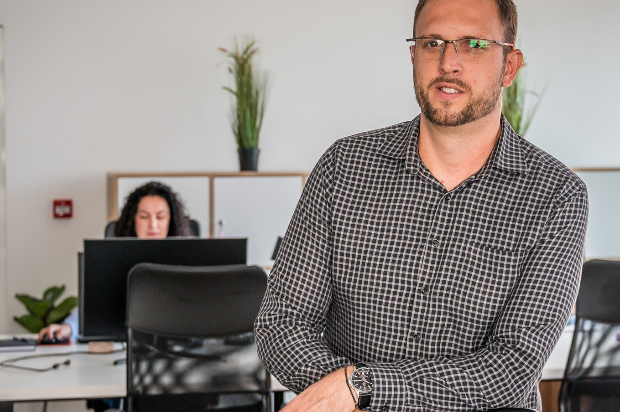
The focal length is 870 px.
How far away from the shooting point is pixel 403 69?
6015 millimetres

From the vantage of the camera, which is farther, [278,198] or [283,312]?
[278,198]

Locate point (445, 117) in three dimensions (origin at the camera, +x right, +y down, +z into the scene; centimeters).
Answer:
(25, -16, 158)

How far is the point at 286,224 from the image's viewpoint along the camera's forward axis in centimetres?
553

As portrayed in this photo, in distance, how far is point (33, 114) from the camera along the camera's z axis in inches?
221

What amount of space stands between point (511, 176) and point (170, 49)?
438cm

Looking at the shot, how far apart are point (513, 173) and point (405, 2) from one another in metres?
4.53

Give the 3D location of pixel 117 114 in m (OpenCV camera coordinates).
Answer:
(-1.25, -0.59, 5.70)

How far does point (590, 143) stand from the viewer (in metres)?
6.14

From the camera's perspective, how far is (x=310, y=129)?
5.89 m

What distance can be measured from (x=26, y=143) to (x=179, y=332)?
3.24 metres

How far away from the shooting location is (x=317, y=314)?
1667 millimetres

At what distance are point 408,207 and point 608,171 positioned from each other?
15.1ft

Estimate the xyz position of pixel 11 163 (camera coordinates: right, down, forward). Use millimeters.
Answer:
(-1902, -270, 5612)

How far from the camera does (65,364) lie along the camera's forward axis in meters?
3.34

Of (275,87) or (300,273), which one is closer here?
(300,273)

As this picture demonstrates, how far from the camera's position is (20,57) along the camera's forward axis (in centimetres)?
560

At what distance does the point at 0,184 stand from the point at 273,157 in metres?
1.76

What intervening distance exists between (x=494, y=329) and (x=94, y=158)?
14.7ft

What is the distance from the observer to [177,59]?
5.75 m

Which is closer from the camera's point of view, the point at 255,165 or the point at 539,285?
the point at 539,285
